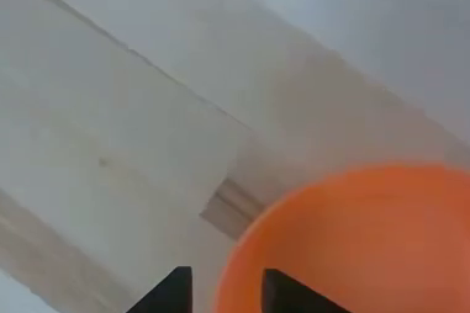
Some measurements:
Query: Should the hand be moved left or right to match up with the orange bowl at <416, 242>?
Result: right
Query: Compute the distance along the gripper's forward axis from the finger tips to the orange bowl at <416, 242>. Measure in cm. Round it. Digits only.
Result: 6
